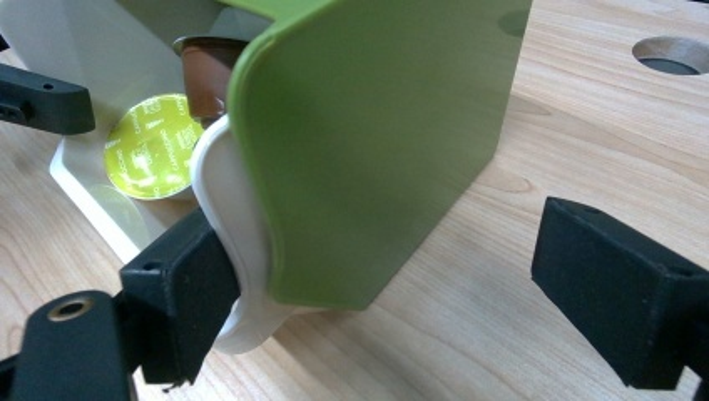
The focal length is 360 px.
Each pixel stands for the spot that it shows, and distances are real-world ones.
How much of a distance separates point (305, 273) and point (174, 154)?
0.089m

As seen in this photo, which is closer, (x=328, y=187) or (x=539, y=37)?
(x=328, y=187)

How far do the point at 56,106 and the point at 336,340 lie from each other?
145 millimetres

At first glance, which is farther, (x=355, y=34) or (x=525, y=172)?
(x=525, y=172)

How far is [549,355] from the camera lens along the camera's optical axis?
0.465 feet

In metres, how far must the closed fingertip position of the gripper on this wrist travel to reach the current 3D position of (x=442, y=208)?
0.074

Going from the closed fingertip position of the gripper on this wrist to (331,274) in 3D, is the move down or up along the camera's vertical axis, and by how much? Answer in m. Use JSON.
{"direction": "down", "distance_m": 0.018}

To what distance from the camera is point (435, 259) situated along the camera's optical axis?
0.174 m

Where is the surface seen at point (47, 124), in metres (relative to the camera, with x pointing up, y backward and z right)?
(0.030, -0.144, -0.122)

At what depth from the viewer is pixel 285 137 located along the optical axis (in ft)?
0.240

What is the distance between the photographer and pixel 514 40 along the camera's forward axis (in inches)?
5.86

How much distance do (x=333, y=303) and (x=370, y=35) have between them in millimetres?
90

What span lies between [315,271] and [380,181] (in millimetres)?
34

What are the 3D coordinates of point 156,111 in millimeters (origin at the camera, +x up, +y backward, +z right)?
(40, -163, -89)

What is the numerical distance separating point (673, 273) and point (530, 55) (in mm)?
252

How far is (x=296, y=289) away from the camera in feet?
0.319

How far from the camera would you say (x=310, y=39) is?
2.60 inches

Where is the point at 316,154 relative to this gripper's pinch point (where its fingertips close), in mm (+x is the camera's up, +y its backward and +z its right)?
(17, 29, -17)

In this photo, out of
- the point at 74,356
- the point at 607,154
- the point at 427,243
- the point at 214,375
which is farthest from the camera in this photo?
the point at 607,154

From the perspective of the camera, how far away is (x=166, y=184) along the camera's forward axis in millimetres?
148

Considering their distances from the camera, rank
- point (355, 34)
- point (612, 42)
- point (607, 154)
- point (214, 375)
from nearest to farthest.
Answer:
point (355, 34) → point (214, 375) → point (607, 154) → point (612, 42)

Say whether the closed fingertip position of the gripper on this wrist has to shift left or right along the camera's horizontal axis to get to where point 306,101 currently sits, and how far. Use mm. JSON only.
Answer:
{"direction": "left", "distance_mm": 18}

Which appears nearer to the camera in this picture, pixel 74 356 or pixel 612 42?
pixel 74 356

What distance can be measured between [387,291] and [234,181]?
0.114m

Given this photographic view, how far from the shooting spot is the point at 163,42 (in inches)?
6.49

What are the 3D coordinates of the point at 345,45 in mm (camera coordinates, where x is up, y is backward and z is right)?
(31, -74, -2)

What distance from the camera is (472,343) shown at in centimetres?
14.8
